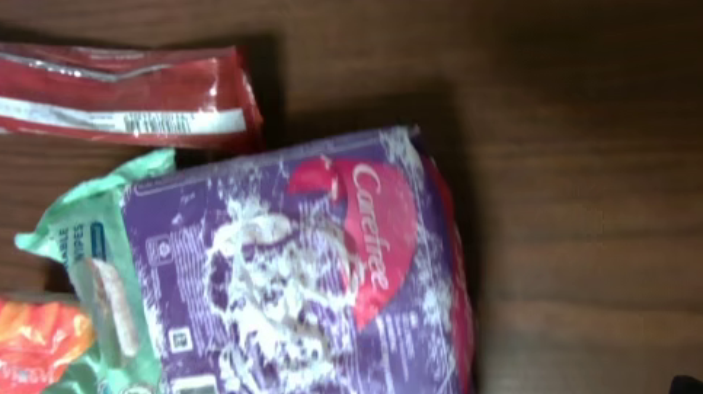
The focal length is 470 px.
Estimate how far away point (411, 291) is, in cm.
15.4
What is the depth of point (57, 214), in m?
0.200
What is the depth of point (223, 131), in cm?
20.3
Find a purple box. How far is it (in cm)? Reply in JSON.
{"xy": [296, 240], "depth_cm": 15.4}
